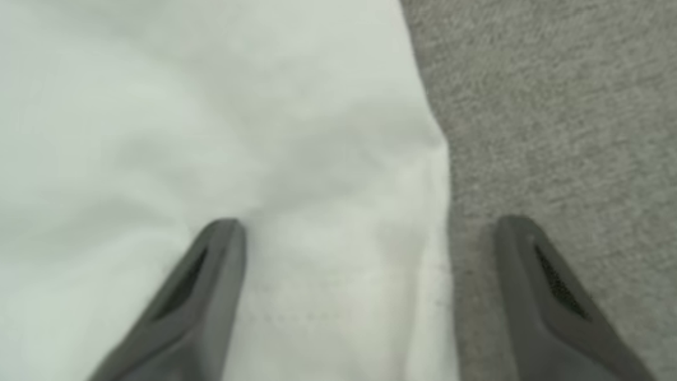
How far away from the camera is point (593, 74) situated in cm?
10.0

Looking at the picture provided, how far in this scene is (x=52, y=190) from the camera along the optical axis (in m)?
0.099

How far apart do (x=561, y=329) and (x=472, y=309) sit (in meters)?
0.018

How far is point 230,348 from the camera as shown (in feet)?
0.307

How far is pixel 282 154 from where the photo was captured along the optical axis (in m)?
0.101

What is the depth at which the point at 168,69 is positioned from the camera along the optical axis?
102 millimetres

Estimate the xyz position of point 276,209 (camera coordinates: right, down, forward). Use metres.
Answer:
(-0.010, 0.003, 0.100)

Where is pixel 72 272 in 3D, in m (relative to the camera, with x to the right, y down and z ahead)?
(-0.042, 0.013, 0.098)

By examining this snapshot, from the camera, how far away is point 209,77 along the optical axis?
0.102m

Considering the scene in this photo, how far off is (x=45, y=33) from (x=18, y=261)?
0.037 metres

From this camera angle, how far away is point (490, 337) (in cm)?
9.3

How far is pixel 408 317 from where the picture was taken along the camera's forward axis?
93 mm

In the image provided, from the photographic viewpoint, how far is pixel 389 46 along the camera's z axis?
0.333 feet

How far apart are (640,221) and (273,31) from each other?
65 mm

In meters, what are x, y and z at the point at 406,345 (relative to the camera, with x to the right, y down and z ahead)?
(0.010, 0.023, 0.092)

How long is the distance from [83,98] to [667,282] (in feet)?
0.312

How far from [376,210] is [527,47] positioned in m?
0.036

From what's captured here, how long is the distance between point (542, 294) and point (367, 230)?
0.028 m
